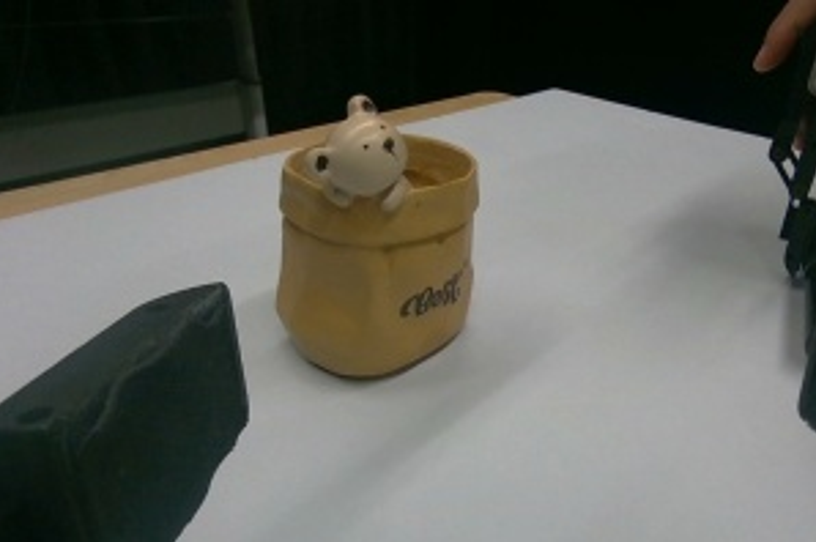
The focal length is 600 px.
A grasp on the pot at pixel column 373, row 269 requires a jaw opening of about 7.4cm.
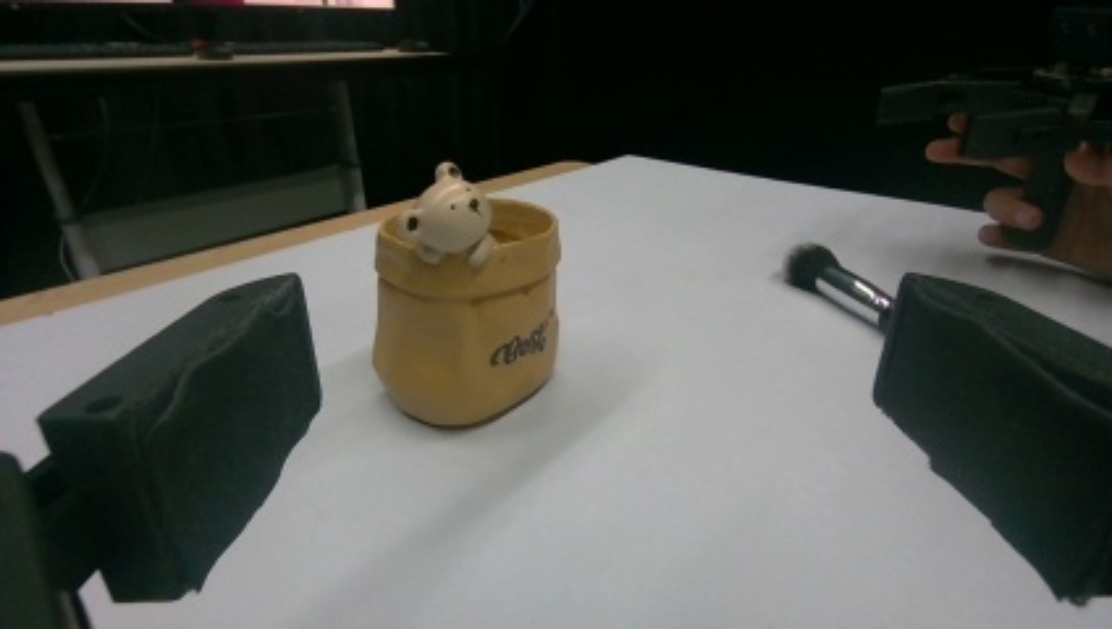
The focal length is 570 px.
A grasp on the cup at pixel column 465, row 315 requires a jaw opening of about 7.3cm.
